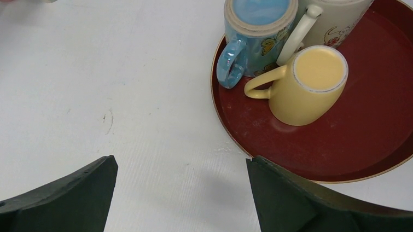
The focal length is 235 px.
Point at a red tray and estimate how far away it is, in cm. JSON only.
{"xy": [367, 146], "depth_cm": 31.5}
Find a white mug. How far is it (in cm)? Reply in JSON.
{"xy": [334, 17], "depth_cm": 27.2}
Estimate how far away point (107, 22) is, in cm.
46.6
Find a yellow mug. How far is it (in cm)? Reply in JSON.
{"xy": [309, 84], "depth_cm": 24.9}
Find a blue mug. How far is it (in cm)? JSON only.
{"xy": [257, 31], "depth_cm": 26.6}
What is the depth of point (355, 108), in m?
0.329
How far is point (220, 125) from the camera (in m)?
0.370
